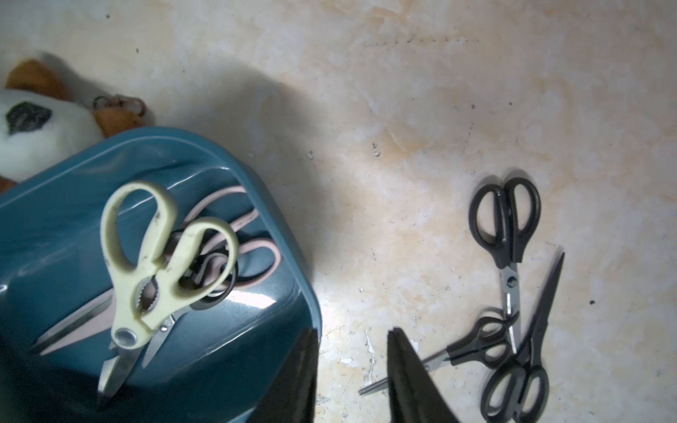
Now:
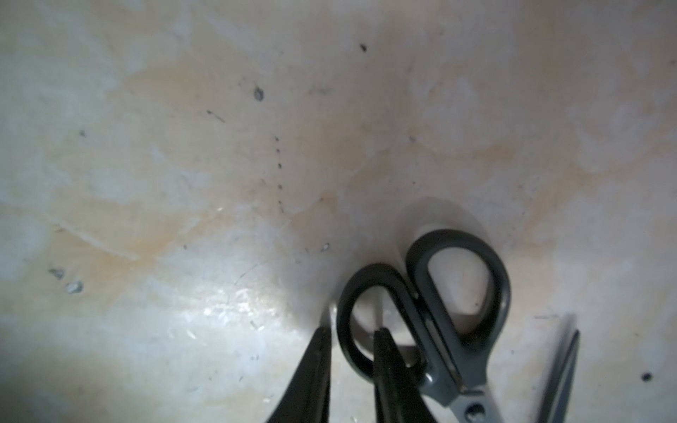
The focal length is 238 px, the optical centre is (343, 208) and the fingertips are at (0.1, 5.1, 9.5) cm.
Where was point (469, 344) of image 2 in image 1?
[520, 237]
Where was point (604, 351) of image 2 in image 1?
[574, 276]
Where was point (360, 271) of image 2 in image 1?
[484, 186]
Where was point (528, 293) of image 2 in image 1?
[545, 227]
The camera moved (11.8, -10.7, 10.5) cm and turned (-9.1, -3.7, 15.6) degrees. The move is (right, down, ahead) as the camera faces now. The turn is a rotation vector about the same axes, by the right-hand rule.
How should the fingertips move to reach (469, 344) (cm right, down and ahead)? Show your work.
Same point in image 1: (520, 237)
Lens distortion: small
Corrected for the turn = (520, 237) rotated by (9.1, 3.7, -15.6) degrees = (543, 146)
Parallax in y = 146 - 344 = -198 px
Pixels from centre = 146 - 208 = -62 px
Depth = (focal length * move down - pixels from centre * move ahead) / parallax = (238 * (-10.7) - (-62) * 10.5) / (-198) = (-2546.6 - (-651)) / (-198) = -1895.6 / (-198) = 9.6 cm
Right of the camera: about 5.1 cm
Down from the camera: about 5.1 cm
From the fingertips = (right, down, depth) - fingertips = (5.1, 5.1, 9.6) - (0.1, 5.1, 9.5) = (5.0, 0.0, 0.1) cm
If I closed now, would that point be between the fingertips? maybe
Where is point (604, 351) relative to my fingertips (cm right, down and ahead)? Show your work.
Same point in image 1: (574, 276)
Lens distortion: small
Corrected for the turn = (574, 276) rotated by (9.1, 3.7, -15.6) degrees = (608, 171)
Parallax in y = 171 - 351 = -180 px
Pixels from centre = 171 - 208 = -37 px
Depth = (focal length * move down - pixels from centre * move ahead) / parallax = (238 * (-10.7) - (-37) * 10.5) / (-180) = (-2546.6 - (-388.5)) / (-180) = -2158.1 / (-180) = 12.0 cm
Right of the camera: about 13.2 cm
Down from the camera: about 6.8 cm
From the fingertips = (right, down, depth) - fingertips = (13.2, 6.8, 12.0) - (0.1, 5.1, 9.5) = (13.1, 1.7, 2.5) cm
If I closed now, would that point be between the fingertips? no
